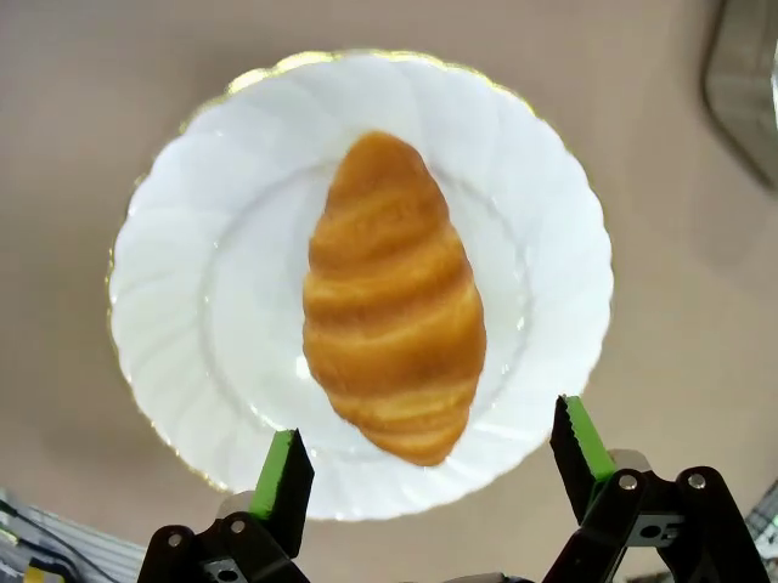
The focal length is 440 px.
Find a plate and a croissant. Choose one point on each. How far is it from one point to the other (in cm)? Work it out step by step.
Plate: at (209, 267), depth ≈ 16.2 cm
Croissant: at (393, 328), depth ≈ 14.3 cm
Difference across the image ≈ 7.5 cm
Depth difference = 16.2 − 14.3 = 1.9 cm
Straight-line distance = √(difference across the image² + depth difference²) = √(7.5² + 1.9²) = 7.7 cm
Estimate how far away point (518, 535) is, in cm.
29.7
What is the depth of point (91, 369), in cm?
18.5
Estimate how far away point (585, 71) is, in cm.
15.6
